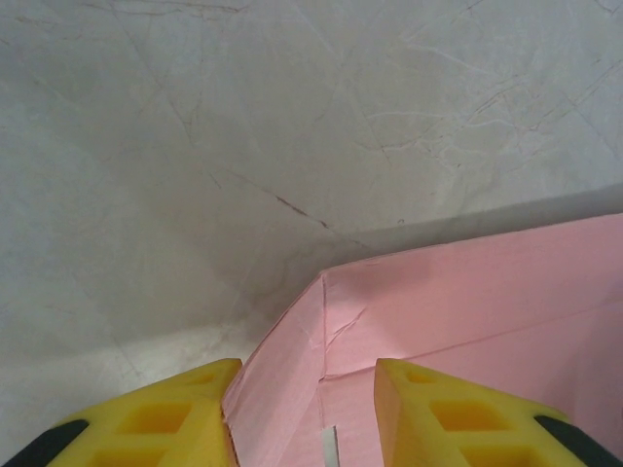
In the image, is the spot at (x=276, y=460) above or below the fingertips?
The spot at (x=276, y=460) appears below the fingertips in the image.
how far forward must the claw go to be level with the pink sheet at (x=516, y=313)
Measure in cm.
Still 4.4 cm.
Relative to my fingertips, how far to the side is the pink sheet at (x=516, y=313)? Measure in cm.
7.6 cm right to line up with the pink sheet at (x=516, y=313).
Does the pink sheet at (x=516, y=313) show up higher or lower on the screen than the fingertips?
In the picture, the pink sheet at (x=516, y=313) appears higher than the fingertips.
